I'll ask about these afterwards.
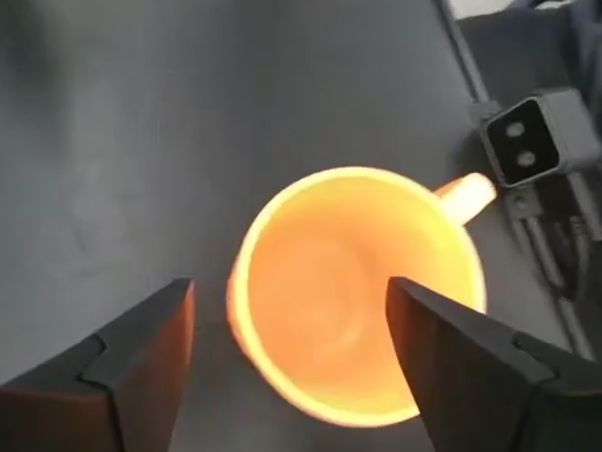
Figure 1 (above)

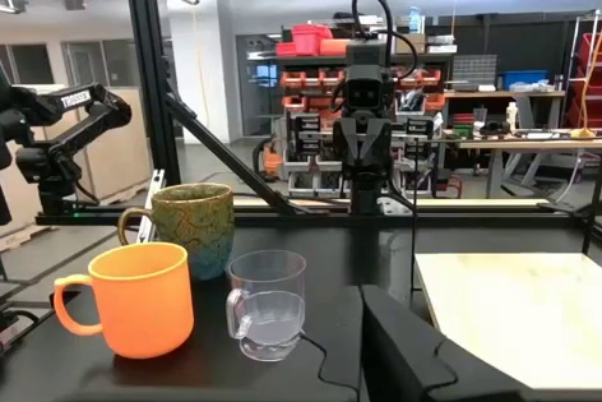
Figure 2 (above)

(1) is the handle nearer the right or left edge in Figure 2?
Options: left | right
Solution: left
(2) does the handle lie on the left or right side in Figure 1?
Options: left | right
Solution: right
